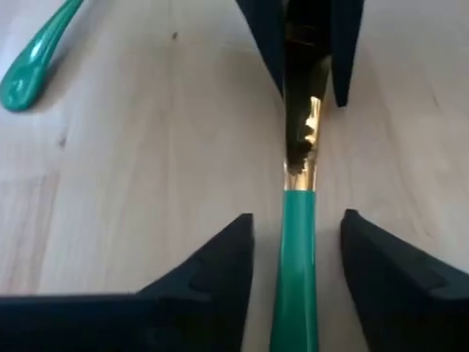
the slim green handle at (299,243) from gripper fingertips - 0.8 cm
